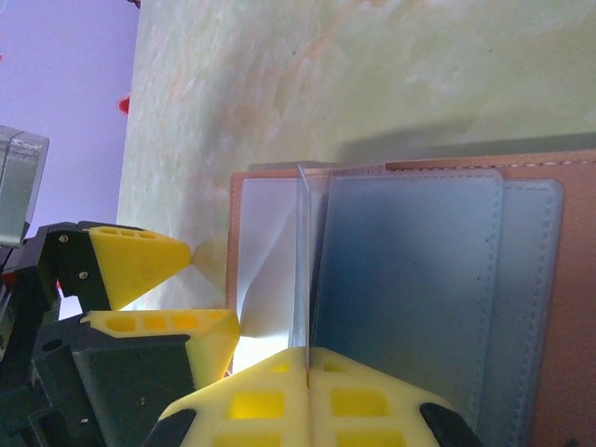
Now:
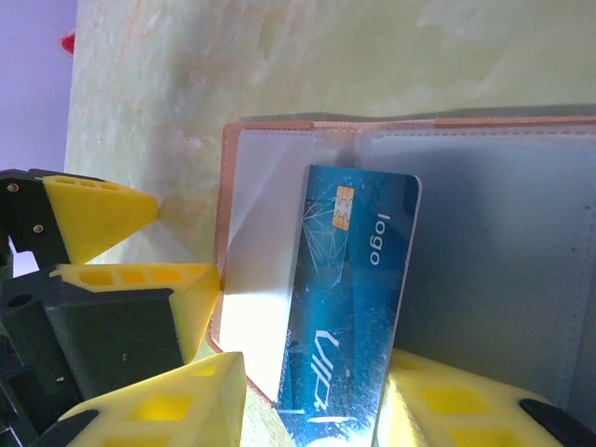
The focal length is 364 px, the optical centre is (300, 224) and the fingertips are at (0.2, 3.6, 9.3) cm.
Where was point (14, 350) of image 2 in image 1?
[44, 391]
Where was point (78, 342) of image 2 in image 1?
[101, 385]
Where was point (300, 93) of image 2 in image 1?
[309, 145]
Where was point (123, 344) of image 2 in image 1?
[141, 388]
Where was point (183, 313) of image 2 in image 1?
[199, 358]
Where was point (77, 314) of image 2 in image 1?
[100, 358]
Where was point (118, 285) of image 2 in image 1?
[140, 331]
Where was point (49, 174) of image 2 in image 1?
[95, 225]
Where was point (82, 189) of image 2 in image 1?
[122, 238]
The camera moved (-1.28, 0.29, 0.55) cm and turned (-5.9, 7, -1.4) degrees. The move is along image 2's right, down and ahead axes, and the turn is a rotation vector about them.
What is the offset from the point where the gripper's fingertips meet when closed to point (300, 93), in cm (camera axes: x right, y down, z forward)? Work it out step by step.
Same point in image 1: (309, 145)
Lens distortion: small
Corrected for the turn = (309, 145) rotated by (5.9, -7, 1.4) degrees = (266, 104)
Disparity in x = 266 - 300 = -34 px
Pixels from centre = 266 - 300 = -34 px
Depth = (focal length * move right - pixels from centre * move ahead) / disparity = (364 * (-1.28) - (-34) * 0.55) / (-34) = (-465.92 - (-18.7)) / (-34) = -447.22 / (-34) = 13.2 cm
Right of the camera = (x - centre x) * depth / focal length = (300 - 300) * 13.2 / 364 = 0.0 cm
Down from the camera = (y - centre y) * depth / focal length = (93 - 224) * 13.2 / 364 = -4.8 cm
From the fingertips = (right, down, depth) - fingertips = (0.0, -4.8, 13.2) - (0.2, 3.6, 9.3) = (-0.2, -8.4, 3.9) cm
Between the fingers? no
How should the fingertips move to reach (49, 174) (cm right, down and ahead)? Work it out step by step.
Same point in image 1: (95, 225)
Lens distortion: small, but the point shifts too little to triangulate reliably
Depth by eye: about 20.6 cm
Right of the camera: about -14.4 cm
Down from the camera: about -2.8 cm
From the fingertips = (right, down, depth) - fingertips = (-14.4, -2.8, 20.6) - (0.2, 3.6, 9.3) = (-14.6, -6.4, 11.3) cm
Between the fingers? no
